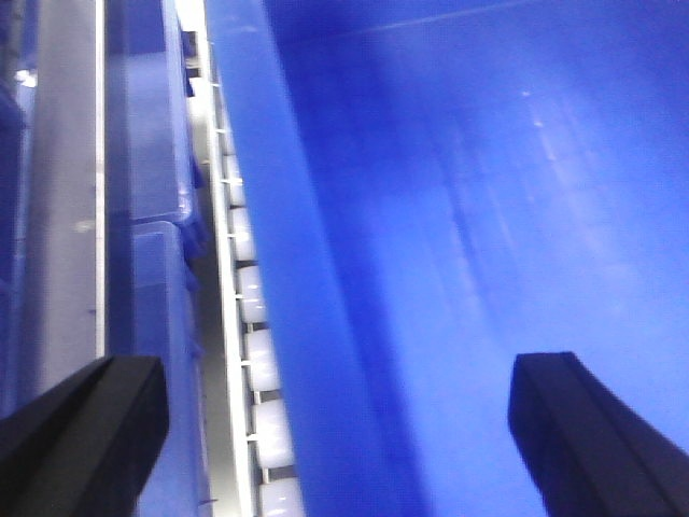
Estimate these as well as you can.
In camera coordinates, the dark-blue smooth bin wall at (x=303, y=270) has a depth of 16.3 centimetres.
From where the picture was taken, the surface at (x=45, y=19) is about 34.4 centimetres away.
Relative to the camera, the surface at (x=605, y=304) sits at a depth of 27.2 centimetres.
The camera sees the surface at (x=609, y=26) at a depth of 33.2 centimetres.
